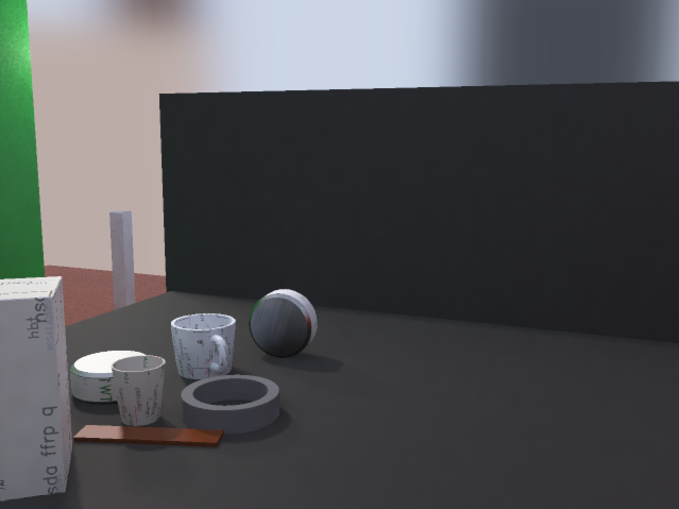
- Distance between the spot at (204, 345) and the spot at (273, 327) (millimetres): 110
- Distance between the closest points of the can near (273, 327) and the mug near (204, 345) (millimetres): 37
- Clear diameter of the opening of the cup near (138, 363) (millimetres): 48
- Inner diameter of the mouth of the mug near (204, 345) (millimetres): 69
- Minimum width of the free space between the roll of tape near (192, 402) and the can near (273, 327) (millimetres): 131
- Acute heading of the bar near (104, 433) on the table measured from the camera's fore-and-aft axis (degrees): 86
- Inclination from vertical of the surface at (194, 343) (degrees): 6
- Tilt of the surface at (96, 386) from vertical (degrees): 0
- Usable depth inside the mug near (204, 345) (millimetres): 58
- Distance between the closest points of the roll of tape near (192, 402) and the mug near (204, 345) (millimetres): 25
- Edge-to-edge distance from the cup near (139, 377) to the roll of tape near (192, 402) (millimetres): 19
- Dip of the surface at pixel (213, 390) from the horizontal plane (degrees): 90
